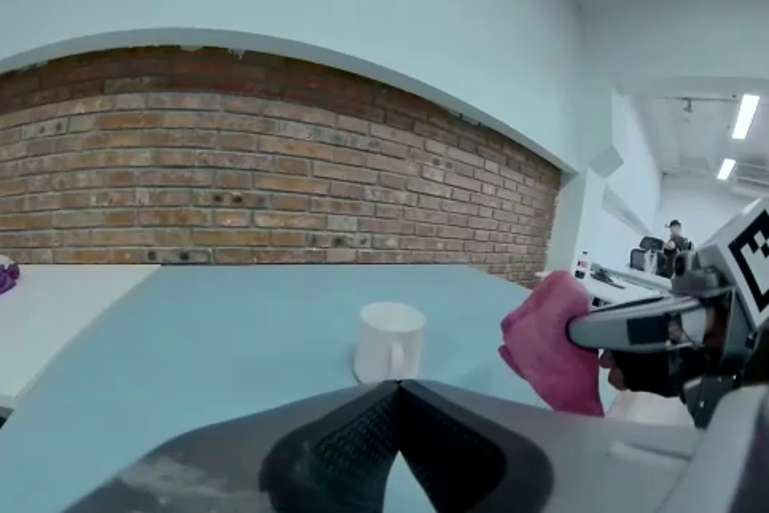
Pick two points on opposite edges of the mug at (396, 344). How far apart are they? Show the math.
Real span: about 8.1 cm
Edges: (355, 339), (422, 348)
Apparent span = sqrt((422 - 355)^2 + (348 - 339)^2) = 68 px
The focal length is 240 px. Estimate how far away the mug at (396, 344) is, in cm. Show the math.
Distance from the camera = focal length * real span / apparent span = 240 * 8.1 / 68 = 28.6 cm
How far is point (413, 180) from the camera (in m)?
0.910
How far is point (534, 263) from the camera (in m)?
1.467
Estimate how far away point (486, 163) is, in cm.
106.3
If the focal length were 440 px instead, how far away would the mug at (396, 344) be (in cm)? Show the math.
Distance from the camera = focal length * real span / apparent span = 440 * 8.1 / 68 = 52.4 cm
